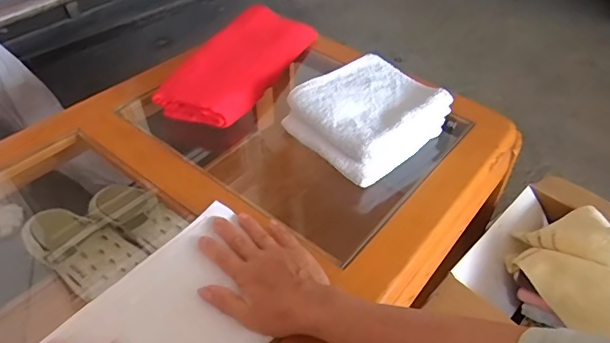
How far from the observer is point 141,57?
1.636m

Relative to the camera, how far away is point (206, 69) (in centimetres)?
72.7

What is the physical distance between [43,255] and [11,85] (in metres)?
0.385

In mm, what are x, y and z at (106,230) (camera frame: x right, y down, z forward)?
(-347, 103, 856)

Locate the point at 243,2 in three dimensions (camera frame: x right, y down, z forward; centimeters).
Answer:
(-23.7, -66.0, 184.1)

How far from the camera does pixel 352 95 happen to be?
67.0cm

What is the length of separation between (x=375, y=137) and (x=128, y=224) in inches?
20.79

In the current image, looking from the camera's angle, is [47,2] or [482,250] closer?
[482,250]

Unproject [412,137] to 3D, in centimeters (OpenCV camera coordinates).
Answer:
(15.1, -4.7, 64.5)

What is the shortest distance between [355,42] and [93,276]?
3.812ft

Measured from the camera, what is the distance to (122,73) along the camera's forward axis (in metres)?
1.644

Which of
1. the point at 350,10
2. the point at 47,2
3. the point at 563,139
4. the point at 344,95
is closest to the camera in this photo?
the point at 344,95

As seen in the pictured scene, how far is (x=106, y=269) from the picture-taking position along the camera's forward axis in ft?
2.772

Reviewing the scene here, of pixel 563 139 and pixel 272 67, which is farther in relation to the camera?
pixel 563 139

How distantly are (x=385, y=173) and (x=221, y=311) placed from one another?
271 millimetres

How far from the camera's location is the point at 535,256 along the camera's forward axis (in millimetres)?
680

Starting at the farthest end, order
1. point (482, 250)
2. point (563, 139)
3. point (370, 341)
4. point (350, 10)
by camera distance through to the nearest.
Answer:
point (350, 10), point (563, 139), point (482, 250), point (370, 341)

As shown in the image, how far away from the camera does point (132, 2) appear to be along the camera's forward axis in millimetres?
1317

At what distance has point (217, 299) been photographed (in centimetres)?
48.7

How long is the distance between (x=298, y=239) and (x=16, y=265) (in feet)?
2.782

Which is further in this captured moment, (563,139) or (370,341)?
(563,139)

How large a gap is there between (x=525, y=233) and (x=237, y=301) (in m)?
0.520

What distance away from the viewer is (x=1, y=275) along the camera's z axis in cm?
107.7
